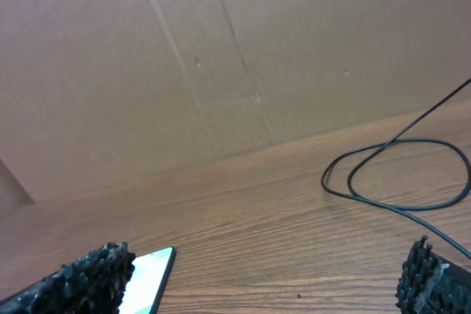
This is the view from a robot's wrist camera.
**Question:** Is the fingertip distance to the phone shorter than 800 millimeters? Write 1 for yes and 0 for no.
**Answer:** 1

